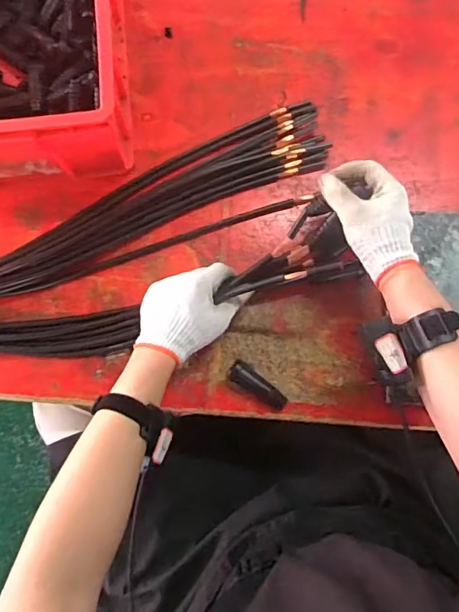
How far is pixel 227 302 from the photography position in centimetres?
57.1

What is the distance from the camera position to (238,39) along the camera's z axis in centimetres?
70.4

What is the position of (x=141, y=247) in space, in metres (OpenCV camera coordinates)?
(-0.124, -0.084, 0.654)

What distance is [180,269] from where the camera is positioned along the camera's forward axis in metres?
0.63

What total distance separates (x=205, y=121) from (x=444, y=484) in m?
0.58

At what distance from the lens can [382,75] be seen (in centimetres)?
70.3

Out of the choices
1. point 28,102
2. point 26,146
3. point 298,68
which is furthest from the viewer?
point 298,68

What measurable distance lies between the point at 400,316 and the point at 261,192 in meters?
0.27

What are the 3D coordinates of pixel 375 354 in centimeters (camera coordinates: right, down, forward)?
(15.2, 4.9, 49.1)

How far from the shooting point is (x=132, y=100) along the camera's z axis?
0.67 m

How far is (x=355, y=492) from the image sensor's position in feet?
2.06

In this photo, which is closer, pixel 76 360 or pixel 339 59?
pixel 76 360

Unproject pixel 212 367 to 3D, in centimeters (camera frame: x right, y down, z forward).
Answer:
(-2.2, 7.7, 60.8)

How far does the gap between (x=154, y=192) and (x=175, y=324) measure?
22.6 centimetres

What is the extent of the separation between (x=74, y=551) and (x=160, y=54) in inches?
26.88

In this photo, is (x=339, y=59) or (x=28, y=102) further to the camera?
(x=339, y=59)

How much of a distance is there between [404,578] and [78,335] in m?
0.45

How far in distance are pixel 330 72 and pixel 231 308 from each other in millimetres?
418

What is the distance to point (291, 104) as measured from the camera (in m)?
0.68

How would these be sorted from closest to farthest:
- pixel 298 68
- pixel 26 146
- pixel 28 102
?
pixel 26 146, pixel 28 102, pixel 298 68

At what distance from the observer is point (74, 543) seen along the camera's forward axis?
41.6cm

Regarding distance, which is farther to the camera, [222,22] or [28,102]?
[222,22]

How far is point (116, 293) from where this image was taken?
628 mm
